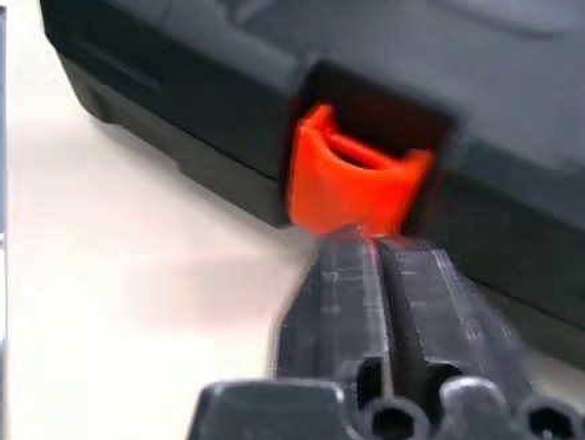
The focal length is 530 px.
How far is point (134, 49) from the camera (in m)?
0.138
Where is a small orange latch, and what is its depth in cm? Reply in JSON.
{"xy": [343, 180], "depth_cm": 11.8}
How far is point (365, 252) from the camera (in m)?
0.087
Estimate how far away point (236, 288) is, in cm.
15.1
